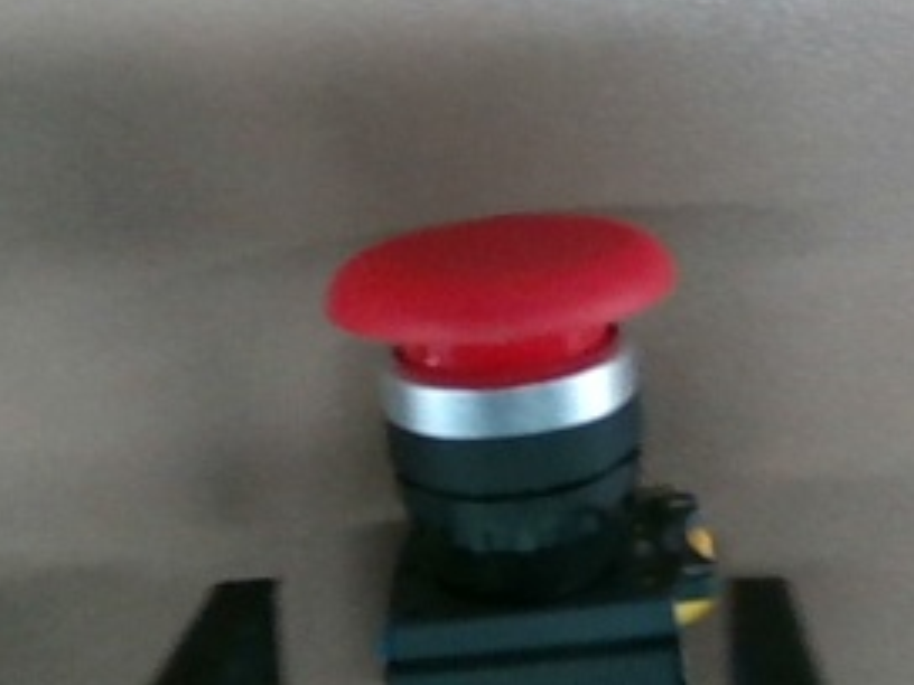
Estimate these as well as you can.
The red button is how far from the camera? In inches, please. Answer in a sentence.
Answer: The camera's distance to the red button comes out to 5.5 inches.
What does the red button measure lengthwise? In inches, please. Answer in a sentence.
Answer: The span of the red button along its longest direction is 1.4 inches.
